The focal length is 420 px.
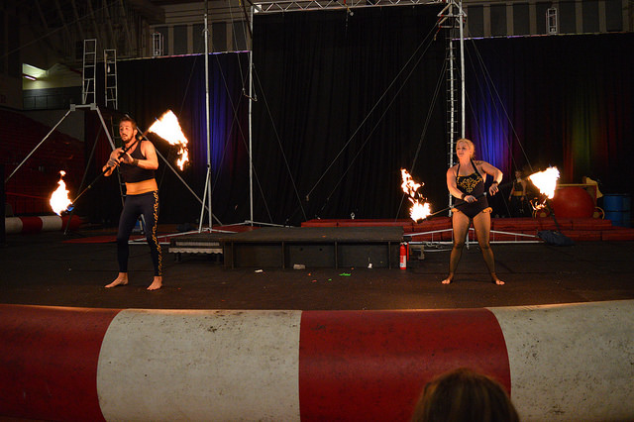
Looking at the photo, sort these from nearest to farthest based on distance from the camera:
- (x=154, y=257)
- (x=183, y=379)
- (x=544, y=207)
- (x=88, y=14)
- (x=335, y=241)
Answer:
1. (x=183, y=379)
2. (x=154, y=257)
3. (x=335, y=241)
4. (x=544, y=207)
5. (x=88, y=14)

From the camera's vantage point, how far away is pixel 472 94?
1377 centimetres

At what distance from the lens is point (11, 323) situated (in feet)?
6.21

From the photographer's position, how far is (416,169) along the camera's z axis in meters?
13.0

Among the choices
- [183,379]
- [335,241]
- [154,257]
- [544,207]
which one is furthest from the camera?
[544,207]

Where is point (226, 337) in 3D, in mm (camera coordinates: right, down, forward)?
(-377, 525, 1756)

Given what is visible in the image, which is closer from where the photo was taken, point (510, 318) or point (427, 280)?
point (510, 318)

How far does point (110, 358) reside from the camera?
5.80 feet

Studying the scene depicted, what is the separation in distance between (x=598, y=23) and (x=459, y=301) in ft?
61.3

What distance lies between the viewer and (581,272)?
19.1ft

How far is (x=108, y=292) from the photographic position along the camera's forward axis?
16.4 ft

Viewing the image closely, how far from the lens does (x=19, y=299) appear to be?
4691 mm

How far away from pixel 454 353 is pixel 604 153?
14.9 m

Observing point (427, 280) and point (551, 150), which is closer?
point (427, 280)

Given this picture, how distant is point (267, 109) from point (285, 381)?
12.2m

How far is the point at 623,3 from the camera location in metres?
17.1

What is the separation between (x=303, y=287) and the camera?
203 inches

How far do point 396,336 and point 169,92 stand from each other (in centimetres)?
1561

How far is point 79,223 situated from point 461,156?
1329 centimetres

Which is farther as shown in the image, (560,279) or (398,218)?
(398,218)

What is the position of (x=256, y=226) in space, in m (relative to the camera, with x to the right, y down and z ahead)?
(-1.95, 0.49, 13.52)

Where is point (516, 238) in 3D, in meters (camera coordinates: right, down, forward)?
(4.54, 0.62, 9.61)

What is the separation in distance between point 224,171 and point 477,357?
1376 cm
